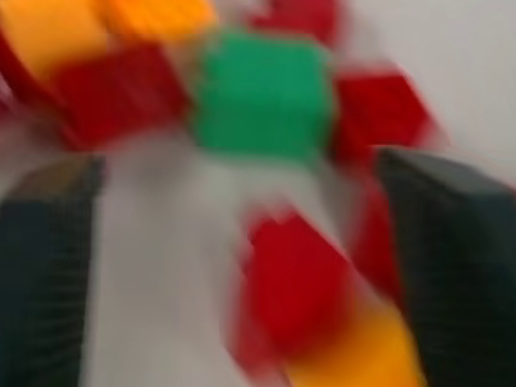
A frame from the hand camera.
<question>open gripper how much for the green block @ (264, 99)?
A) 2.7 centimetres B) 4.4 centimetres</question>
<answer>B</answer>
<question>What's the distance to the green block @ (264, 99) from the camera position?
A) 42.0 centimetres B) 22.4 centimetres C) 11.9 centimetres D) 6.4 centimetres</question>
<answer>B</answer>
